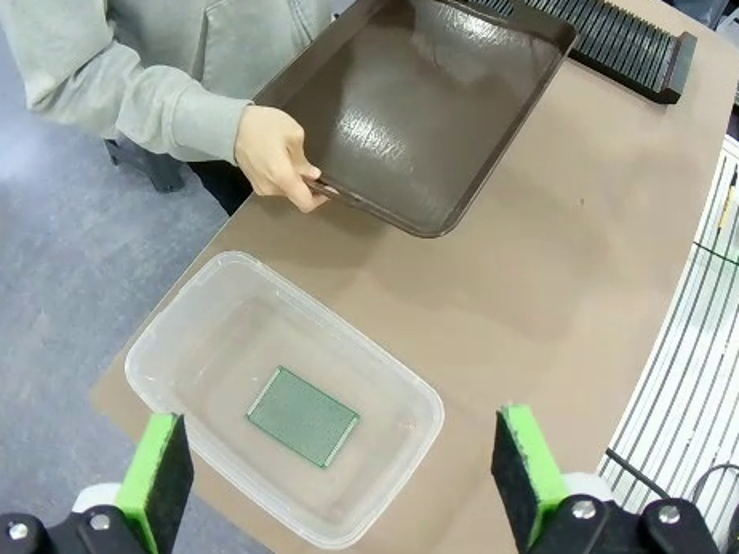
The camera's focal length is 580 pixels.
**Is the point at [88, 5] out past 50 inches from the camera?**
No

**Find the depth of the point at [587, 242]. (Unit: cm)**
Roughly 78.6 centimeters

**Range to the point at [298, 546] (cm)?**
Roughly 63.0 centimeters

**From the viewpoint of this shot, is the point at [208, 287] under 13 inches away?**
No

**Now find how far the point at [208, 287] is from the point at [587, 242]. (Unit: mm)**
Roughly 520 millimeters

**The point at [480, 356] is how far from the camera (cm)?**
Roughly 72.3 centimeters

